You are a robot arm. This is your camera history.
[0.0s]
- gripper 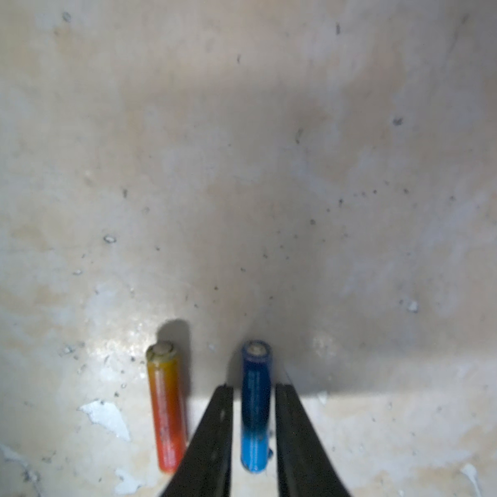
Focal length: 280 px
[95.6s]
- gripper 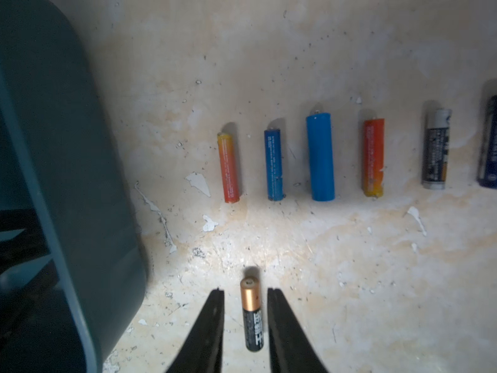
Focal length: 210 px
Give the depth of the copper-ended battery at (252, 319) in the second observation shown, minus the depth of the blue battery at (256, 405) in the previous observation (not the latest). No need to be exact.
6 cm
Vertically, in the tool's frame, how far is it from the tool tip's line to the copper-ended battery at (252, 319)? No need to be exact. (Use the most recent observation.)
6 cm down
